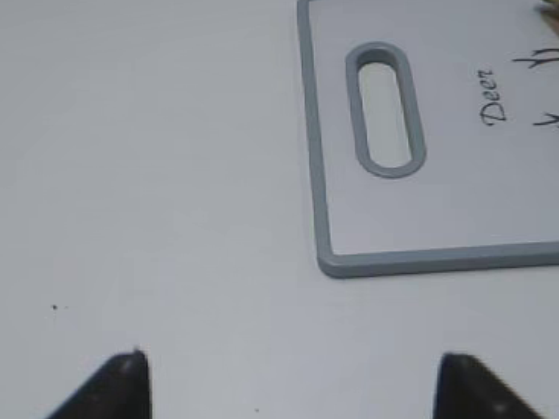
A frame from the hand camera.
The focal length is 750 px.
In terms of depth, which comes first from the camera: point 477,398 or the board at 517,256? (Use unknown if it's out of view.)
Point 477,398.

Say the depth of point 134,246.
410 mm.

